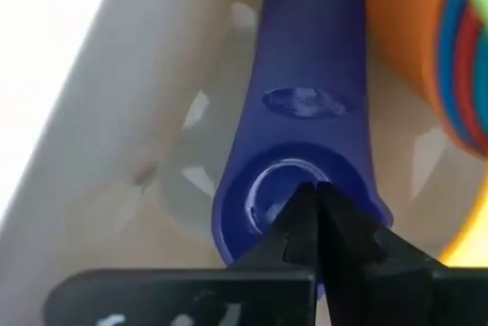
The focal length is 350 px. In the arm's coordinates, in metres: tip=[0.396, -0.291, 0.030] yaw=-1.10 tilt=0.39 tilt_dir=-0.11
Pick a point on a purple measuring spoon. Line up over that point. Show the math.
Purple measuring spoon: at (301, 142)
Spot straight below the gripper: (289, 174)
Error right in the picture ≈ 0.000 m
Error up in the picture ≈ 0.015 m
Picture right, in the arm's axes = (cos(yaw), sin(yaw)) = (cos(-1.10), sin(-1.10)) = (0.454, -0.891)
Picture up, in the arm's axes = (-sin(yaw), cos(yaw)) = (0.891, 0.454)
Move = error right · picture right + error up · picture up = 0.000 · (0.454, -0.891) + 0.015 · (0.891, 0.454) = (0.013, 0.007) m
Goal = tip + move = (0.396, -0.291) + (0.013, 0.007) = (0.409, -0.284) m
Length of the move = √(0.013² + 0.007²) = 0.015 m
Lined up before moving (within 0.02 m)? 0.015 < 0.02, so yes
